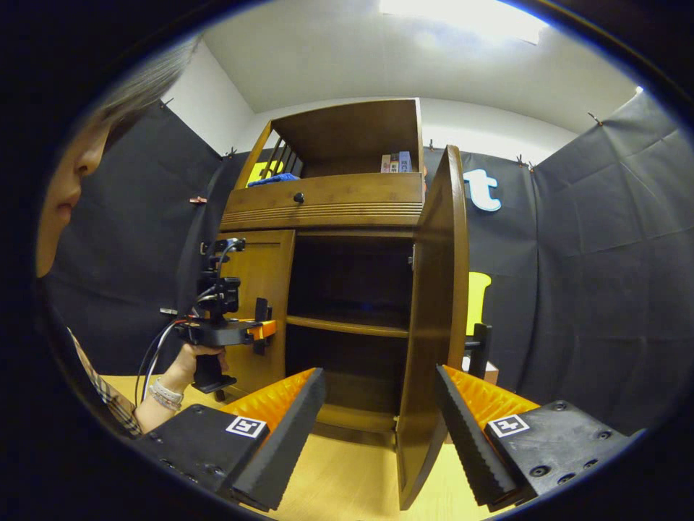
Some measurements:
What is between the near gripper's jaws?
an open door panel
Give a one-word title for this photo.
Cabinet
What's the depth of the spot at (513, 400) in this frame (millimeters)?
68
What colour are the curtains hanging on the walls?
The curtains are black.
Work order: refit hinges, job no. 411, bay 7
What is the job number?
The job number is 411.
